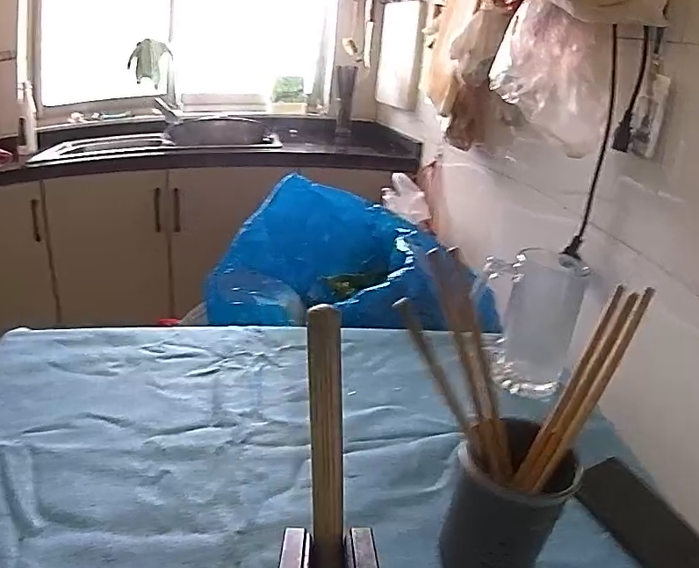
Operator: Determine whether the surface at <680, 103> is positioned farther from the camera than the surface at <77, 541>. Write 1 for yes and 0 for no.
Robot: 1
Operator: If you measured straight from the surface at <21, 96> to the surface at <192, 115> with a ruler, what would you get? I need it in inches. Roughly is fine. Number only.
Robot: 26
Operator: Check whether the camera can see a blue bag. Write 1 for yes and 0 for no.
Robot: 1
